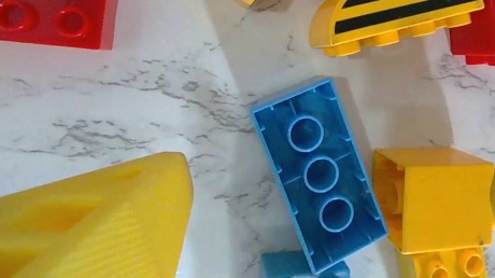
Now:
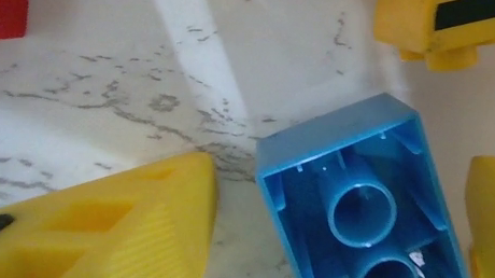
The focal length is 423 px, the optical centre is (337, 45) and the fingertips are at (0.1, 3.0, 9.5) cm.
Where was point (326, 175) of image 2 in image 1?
[286, 120]
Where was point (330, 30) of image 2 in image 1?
[285, 42]
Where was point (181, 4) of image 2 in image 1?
[199, 29]
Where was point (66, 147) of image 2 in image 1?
[133, 113]
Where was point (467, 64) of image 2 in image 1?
[353, 50]
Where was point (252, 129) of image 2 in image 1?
[241, 100]
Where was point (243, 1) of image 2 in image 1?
[234, 27]
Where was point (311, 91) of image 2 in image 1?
[275, 77]
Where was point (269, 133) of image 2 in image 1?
[251, 101]
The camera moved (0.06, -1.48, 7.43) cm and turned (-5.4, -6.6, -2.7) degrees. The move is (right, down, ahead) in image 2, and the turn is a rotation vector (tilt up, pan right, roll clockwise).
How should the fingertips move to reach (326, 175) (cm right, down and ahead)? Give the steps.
In image 1: (286, 120)
Lens distortion: small
Corrected for the turn = (286, 120) rotated by (5.4, 6.6, 2.7) degrees = (333, 78)
Shift in y = 78 - 175 = -97 px
Pixels from centre = 78 - 45 = 33 px
Depth = (focal length * move down - pixels from centre * move ahead) / shift = (423 * (-1.48) - 33 * 7.43) / (-97) = (-626.04 - 245.19) / (-97) = -871.23 / (-97) = 9.0 cm
Right of the camera = (x - centre x) * depth / focal length = (326 - 337) * 9.0 / 423 = -0.2 cm
Down from the camera = (y - centre y) * depth / focal length = (175 - 45) * 9.0 / 423 = 2.8 cm
From the fingertips = (right, down, depth) - fingertips = (-0.2, 2.8, 9.0) - (0.1, 3.0, 9.5) = (-0.3, -0.2, -0.5) cm
Would closing now pinch that exact spot? yes
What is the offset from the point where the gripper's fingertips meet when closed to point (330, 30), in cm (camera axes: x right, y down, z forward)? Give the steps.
In image 1: (285, 42)
Lens distortion: small
Corrected for the turn = (285, 42) rotated by (5.4, 6.6, 2.7) degrees = (335, 1)
Shift in y = 1 - 30 = -29 px
Pixels from centre = 1 - 45 = -44 px
Depth = (focal length * move down - pixels from centre * move ahead) / shift = (423 * (-1.48) - (-44) * 7.43) / (-29) = (-626.04 - (-326.92)) / (-29) = -299.12 / (-29) = 10.3 cm
Right of the camera = (x - centre x) * depth / focal length = (330 - 337) * 10.3 / 423 = -0.2 cm
Down from the camera = (y - centre y) * depth / focal length = (30 - 45) * 10.3 / 423 = -0.4 cm
From the fingertips = (right, down, depth) - fingertips = (-0.2, -0.4, 10.3) - (0.1, 3.0, 9.5) = (-0.3, -3.4, 0.8) cm
Would closing now pinch that exact spot? no
